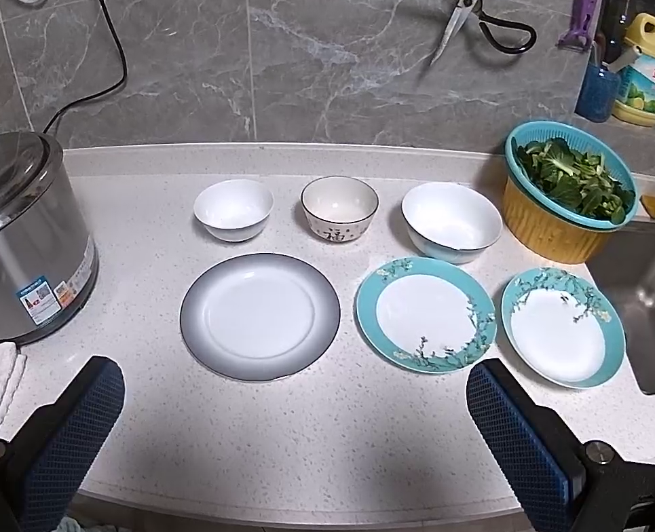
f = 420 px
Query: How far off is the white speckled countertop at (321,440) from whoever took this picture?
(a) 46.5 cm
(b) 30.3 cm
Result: a
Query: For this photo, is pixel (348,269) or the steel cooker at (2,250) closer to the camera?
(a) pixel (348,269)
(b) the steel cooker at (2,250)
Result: b
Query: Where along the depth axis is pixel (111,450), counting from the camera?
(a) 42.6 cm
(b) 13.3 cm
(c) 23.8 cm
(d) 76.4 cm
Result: a
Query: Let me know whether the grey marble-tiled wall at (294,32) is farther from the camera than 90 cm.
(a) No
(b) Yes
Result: a
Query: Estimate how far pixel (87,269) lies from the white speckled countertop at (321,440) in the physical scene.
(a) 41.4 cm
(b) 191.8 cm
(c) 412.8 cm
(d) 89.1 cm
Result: a
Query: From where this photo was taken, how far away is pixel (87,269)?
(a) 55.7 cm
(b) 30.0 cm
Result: a
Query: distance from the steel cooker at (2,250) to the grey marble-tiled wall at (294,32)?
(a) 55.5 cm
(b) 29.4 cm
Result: a
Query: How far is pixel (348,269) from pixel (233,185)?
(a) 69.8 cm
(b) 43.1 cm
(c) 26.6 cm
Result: c
